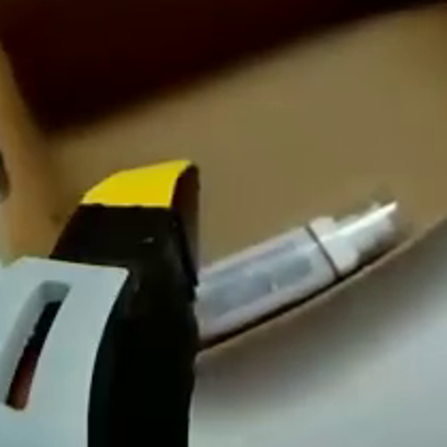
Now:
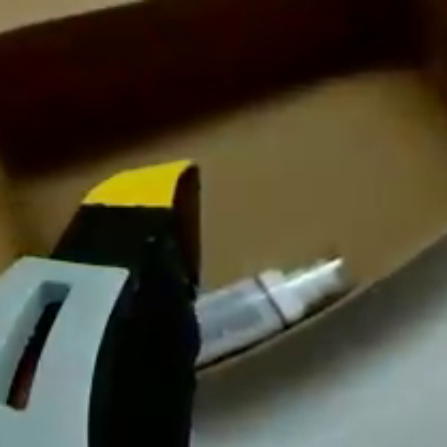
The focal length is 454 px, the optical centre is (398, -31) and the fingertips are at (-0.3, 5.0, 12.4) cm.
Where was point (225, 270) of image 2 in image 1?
[275, 219]
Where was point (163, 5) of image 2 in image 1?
out of view
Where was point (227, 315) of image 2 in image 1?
[276, 268]
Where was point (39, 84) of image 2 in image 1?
[70, 32]
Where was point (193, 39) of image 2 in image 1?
out of view
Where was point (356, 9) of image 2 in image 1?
out of view
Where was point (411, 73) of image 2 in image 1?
out of view
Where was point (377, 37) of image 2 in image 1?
out of view
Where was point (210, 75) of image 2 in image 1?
[250, 17]
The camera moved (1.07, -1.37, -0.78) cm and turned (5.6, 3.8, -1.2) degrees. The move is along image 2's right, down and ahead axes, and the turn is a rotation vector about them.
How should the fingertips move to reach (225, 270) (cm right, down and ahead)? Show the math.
Match in image 1: (275, 219)
Lens distortion: too large to triangulate
Depth by eye ≈ 17.3 cm
Right of the camera ≈ -8.4 cm
Down from the camera ≈ 14.6 cm
Offset = (right, down, depth) − fingertips = (-8.4, 14.6, 17.3) − (-0.3, 5.0, 12.4) = (-8.1, 9.6, 4.9) cm
Between the fingers? no
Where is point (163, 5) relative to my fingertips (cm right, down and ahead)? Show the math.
Match in image 1: out of view, so can't triangulate
Depth by eye ≈ 19.6 cm
Right of the camera ≈ -11.2 cm
Down from the camera ≈ 1.7 cm
Offset = (right, down, depth) − fingertips = (-11.2, 1.7, 19.6) − (-0.3, 5.0, 12.4) = (-10.9, -3.3, 7.2) cm
Between the fingers? no
